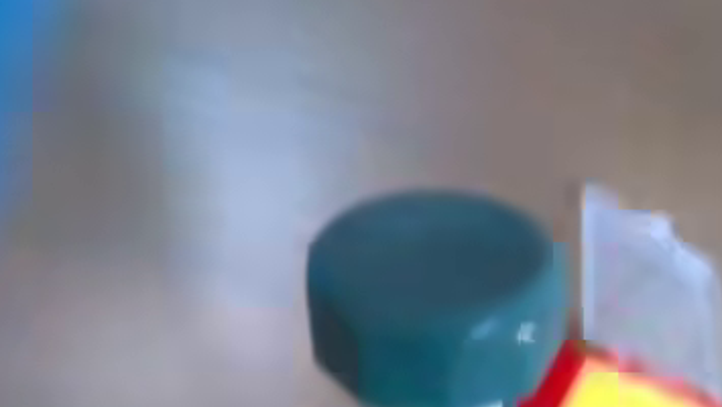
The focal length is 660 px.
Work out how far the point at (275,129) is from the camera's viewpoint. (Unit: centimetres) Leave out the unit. 27.4
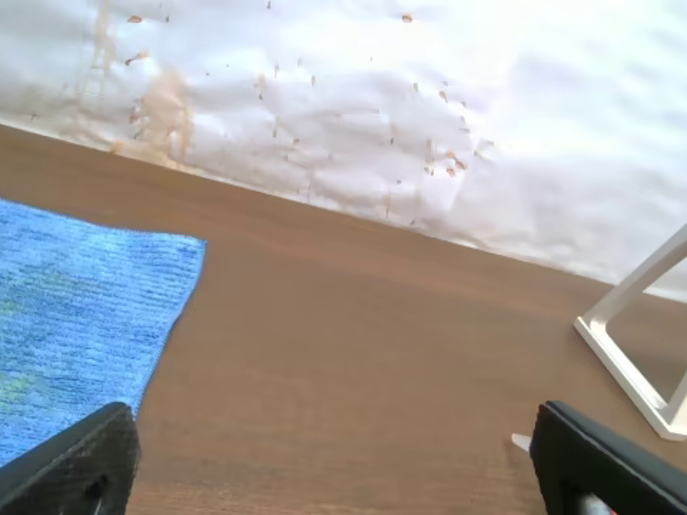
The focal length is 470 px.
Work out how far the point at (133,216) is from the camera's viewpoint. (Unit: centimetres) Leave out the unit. 44.7
